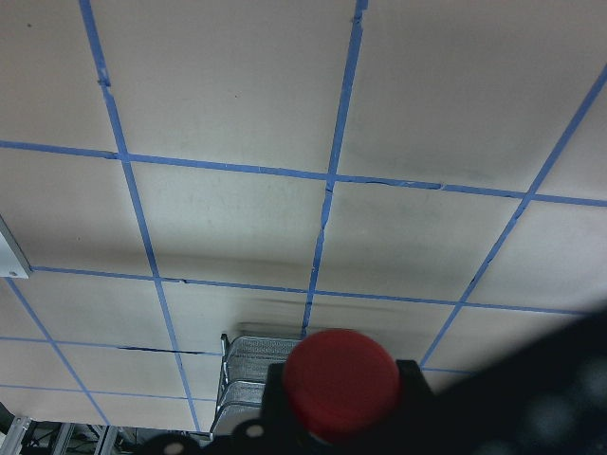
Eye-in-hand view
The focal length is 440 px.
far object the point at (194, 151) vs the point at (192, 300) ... The point at (192, 300)
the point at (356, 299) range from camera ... 704 millimetres
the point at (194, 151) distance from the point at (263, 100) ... 105 millimetres
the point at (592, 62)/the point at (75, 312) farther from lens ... The point at (75, 312)
